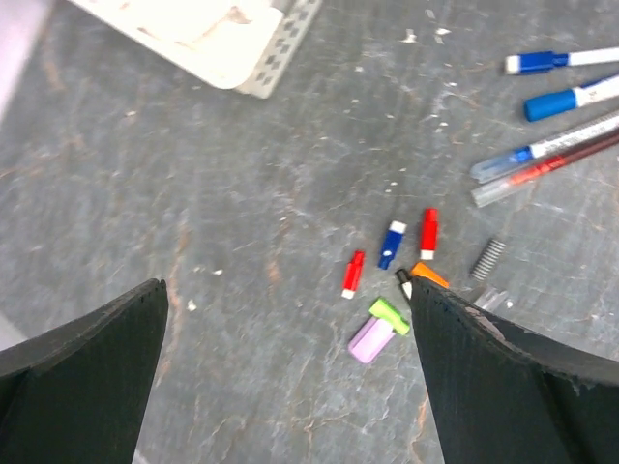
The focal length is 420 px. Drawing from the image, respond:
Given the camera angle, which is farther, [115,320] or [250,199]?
[250,199]

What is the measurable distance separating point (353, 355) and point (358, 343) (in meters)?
0.024

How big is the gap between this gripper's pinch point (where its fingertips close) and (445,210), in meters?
0.230

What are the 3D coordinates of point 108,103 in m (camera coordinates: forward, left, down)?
(0.424, 0.208, -0.133)

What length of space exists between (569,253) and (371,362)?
0.178 meters

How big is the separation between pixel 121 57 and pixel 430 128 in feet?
1.027

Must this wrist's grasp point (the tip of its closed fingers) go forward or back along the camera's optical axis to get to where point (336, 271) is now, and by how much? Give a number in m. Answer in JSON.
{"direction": "forward", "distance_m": 0.223}

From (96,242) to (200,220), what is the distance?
13.2cm

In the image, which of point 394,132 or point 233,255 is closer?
point 394,132

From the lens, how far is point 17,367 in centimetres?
7.2

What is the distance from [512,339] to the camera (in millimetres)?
91

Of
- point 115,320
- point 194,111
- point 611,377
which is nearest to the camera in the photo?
point 611,377

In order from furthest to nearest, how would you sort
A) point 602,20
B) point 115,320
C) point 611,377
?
point 602,20 > point 115,320 > point 611,377

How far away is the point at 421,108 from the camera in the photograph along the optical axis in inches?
13.45

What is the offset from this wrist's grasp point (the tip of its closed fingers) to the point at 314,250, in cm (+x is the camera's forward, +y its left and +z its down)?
(22.7, -1.2, -0.2)

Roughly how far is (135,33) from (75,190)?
0.681ft

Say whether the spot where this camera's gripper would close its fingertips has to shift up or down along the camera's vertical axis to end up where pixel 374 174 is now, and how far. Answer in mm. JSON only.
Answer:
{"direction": "up", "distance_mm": 68}

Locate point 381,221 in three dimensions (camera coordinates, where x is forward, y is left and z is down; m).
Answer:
(0.357, -0.061, -0.009)

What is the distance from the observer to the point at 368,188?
35.8cm

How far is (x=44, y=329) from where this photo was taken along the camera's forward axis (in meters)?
0.472

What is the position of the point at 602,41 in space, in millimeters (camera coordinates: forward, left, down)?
(305, -209, -137)

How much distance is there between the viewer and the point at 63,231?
17.84 inches

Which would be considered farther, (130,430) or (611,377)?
(130,430)

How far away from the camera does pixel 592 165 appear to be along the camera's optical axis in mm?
313

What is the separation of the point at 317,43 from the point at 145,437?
1.431ft

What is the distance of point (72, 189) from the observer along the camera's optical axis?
446 mm

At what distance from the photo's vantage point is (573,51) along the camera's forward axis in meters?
0.310
